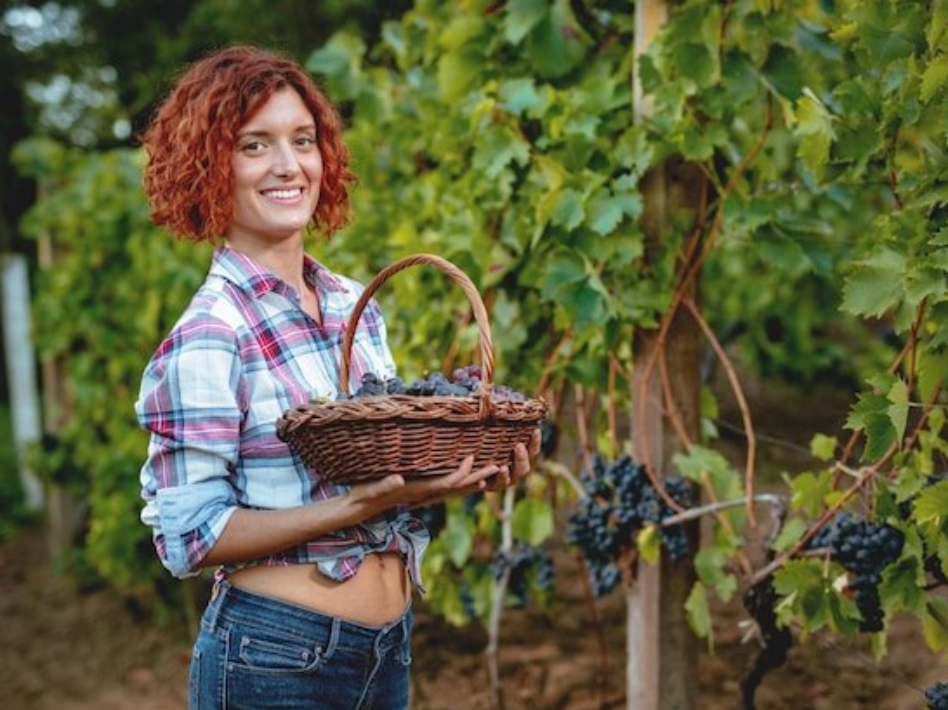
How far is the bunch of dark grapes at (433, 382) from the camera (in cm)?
140.5
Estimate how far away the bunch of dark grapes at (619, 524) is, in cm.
238.3
